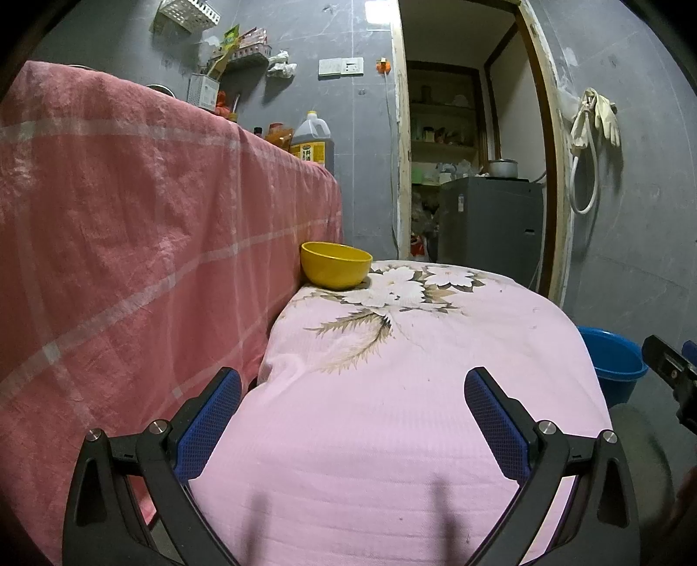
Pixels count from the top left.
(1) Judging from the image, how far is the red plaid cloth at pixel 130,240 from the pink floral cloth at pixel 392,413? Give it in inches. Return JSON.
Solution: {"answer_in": 8.6}
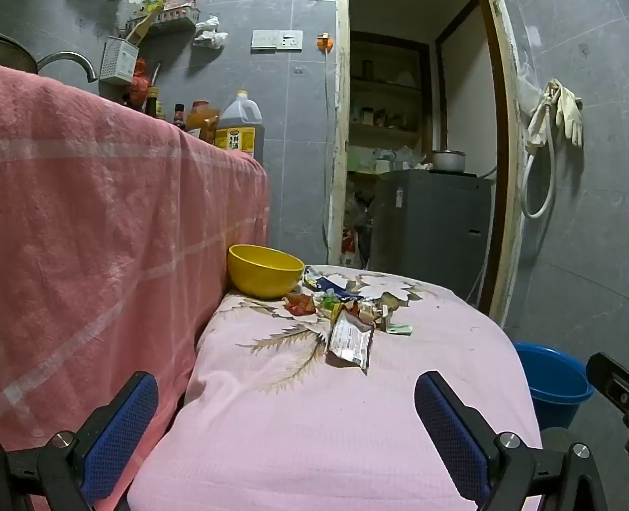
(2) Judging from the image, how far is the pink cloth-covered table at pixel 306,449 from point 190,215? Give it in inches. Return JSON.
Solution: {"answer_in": 10.2}
